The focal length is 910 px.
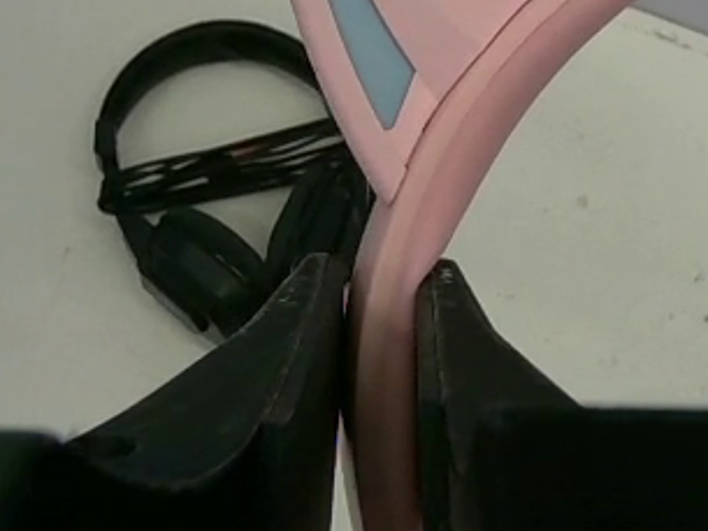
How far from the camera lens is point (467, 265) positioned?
57.1 cm

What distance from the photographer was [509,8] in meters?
0.134

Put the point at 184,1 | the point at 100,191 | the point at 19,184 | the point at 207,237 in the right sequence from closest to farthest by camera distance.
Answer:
the point at 207,237, the point at 100,191, the point at 19,184, the point at 184,1

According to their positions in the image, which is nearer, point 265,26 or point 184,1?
point 265,26

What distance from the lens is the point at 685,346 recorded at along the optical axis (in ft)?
1.859

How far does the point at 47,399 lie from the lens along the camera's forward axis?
529 millimetres

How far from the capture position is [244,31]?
56.4cm

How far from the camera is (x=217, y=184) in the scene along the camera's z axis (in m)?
0.533

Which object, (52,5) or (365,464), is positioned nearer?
(365,464)

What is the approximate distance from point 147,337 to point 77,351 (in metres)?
0.039

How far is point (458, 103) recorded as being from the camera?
0.129 meters

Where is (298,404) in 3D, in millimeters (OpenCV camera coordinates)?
(-5, 13, 90)

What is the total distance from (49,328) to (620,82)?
403mm

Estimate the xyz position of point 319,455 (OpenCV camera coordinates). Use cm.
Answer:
(-0.4, 2.2, 10.9)

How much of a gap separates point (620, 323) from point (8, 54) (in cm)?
42.6

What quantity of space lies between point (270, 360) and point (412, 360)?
3.5 centimetres

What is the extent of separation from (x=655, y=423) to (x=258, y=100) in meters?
0.563

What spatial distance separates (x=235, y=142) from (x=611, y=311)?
0.838 ft

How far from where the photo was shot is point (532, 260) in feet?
1.884

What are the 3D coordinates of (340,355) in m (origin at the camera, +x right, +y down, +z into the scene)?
(-0.002, 0.013, 0.132)

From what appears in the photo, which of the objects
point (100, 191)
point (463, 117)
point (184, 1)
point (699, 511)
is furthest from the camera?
point (184, 1)

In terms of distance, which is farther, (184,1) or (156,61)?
(184,1)

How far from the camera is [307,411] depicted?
98 millimetres
